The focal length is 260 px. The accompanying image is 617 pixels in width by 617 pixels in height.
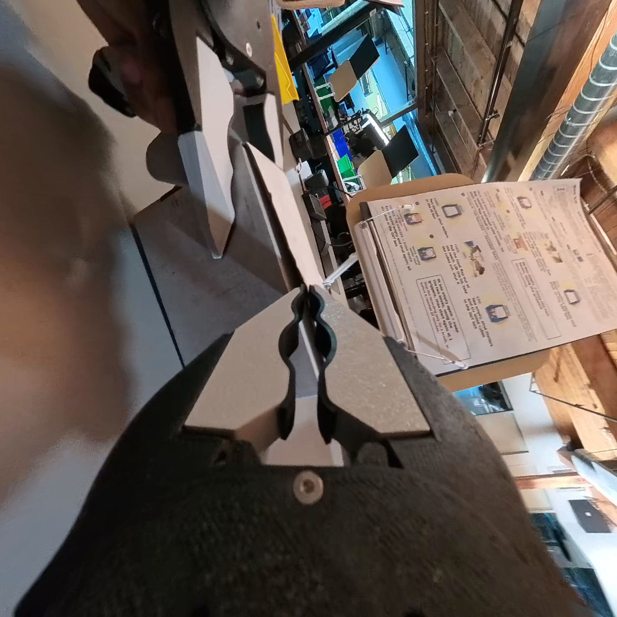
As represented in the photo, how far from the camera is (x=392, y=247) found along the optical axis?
15.63 inches

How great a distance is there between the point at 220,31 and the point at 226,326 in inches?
6.17

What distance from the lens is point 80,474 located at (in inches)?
4.88

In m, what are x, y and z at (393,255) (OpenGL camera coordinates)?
(0.129, 0.080, -0.394)

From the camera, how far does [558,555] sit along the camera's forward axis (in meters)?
4.751

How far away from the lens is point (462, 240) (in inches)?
16.07

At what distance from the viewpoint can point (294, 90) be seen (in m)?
0.468

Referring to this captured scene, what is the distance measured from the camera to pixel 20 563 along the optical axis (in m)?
0.100

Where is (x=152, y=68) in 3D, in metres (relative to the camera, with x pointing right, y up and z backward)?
(-0.081, 0.124, -0.134)

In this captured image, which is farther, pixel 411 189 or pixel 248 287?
pixel 411 189

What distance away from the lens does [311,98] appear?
2.448 m

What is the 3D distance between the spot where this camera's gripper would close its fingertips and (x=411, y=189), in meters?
0.382

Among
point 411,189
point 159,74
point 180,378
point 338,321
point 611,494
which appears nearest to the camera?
point 180,378

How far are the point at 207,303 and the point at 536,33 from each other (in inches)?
130.66

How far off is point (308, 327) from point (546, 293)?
0.443m

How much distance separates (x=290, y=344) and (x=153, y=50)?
0.540 ft

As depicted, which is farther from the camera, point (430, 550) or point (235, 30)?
point (235, 30)

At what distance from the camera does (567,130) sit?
2354 mm

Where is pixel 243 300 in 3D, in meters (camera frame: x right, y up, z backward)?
(-0.041, 0.005, -0.163)

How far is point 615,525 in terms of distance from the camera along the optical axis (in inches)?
177.60

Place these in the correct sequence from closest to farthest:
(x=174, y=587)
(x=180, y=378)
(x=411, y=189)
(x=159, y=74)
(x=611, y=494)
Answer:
(x=174, y=587)
(x=180, y=378)
(x=159, y=74)
(x=411, y=189)
(x=611, y=494)

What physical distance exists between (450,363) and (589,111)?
321.0 centimetres

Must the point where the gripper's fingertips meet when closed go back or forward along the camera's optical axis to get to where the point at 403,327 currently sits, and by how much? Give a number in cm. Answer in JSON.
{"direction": "forward", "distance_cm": 21.6}

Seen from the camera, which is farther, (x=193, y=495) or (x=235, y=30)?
(x=235, y=30)

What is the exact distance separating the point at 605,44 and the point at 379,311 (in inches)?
141.27

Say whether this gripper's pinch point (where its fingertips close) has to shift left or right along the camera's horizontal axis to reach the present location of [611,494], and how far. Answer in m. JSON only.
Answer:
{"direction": "right", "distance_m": 4.217}

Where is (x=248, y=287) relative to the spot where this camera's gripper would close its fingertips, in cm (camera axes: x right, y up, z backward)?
(-3.7, -0.1, -0.8)
